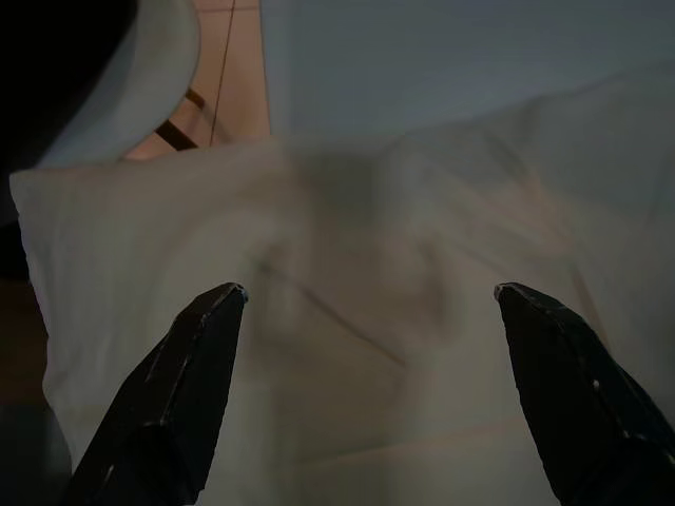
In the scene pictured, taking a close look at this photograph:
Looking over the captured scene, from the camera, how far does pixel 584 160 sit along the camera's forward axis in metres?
0.254

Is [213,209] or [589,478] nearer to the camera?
[589,478]

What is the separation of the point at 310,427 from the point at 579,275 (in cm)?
15.7

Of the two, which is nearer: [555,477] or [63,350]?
[555,477]

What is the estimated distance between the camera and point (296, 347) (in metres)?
0.218

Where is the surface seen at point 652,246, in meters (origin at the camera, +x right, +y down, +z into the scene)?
(0.166, -0.005, 0.229)

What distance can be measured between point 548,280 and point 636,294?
0.146 ft

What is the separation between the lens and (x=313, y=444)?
0.678 feet

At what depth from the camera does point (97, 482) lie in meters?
0.059

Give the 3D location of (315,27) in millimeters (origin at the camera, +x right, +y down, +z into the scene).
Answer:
(-15, -139, 262)

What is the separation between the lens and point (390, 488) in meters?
0.201

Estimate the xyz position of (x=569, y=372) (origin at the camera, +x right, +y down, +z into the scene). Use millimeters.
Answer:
(41, 21, 78)

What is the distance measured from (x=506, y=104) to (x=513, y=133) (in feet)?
0.115

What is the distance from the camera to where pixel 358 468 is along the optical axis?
0.204 meters

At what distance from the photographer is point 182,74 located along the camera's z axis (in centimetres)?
46.2

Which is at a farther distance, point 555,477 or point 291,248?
point 291,248

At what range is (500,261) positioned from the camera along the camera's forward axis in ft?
0.742

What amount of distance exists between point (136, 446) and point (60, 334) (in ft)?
0.777

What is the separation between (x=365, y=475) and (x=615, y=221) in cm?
18.7

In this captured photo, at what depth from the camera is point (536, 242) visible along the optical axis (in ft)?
0.750

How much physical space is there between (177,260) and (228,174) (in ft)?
0.195
